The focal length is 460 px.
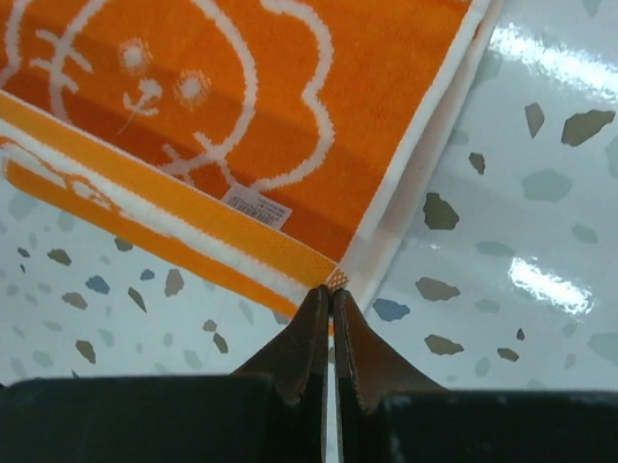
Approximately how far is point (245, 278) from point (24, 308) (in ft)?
0.630

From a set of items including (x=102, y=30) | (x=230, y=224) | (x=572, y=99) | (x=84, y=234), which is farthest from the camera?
(x=84, y=234)

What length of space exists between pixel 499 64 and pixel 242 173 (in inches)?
4.75

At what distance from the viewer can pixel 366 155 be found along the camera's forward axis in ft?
0.650

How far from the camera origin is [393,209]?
0.707ft

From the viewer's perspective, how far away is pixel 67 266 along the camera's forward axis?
0.304 metres

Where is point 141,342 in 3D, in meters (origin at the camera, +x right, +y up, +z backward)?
(-0.109, -0.072, -0.300)

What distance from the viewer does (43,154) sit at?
18.3cm

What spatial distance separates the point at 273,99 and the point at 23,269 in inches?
9.03

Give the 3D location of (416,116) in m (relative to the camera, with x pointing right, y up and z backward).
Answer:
(0.045, 0.048, -0.189)

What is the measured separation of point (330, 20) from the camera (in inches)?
7.48

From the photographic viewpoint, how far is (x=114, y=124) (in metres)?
0.229

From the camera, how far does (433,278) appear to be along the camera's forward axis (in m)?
0.218

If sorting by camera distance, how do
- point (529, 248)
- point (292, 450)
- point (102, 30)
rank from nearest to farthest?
point (292, 450) → point (529, 248) → point (102, 30)

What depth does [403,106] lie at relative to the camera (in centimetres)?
19.0

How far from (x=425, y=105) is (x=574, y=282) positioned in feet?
0.338

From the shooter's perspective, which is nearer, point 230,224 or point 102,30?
point 230,224

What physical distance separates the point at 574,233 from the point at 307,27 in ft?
0.475

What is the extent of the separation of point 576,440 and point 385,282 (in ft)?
0.655

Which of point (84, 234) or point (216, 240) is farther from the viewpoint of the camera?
point (84, 234)

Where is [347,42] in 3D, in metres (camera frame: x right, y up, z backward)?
(0.016, 0.079, -0.190)

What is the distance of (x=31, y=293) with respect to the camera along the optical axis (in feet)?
1.064

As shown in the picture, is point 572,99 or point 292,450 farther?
point 572,99
